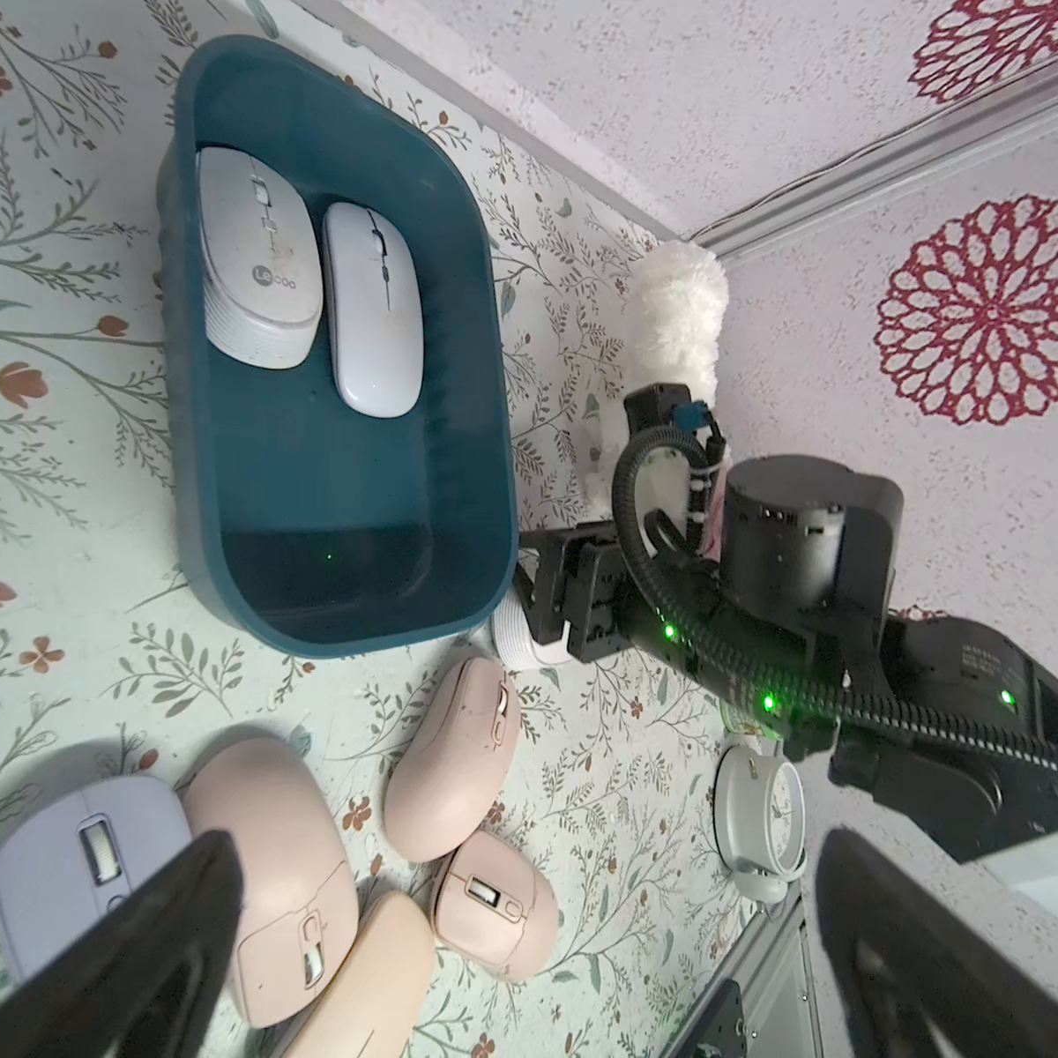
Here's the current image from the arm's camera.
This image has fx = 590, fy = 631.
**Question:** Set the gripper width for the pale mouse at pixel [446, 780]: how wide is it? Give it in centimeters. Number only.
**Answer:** 5.5

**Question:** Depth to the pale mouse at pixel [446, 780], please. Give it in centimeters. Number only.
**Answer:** 31.2

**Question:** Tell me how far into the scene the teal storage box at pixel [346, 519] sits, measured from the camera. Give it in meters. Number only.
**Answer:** 0.316

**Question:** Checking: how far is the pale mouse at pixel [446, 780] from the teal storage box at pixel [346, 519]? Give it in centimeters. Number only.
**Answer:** 14.0

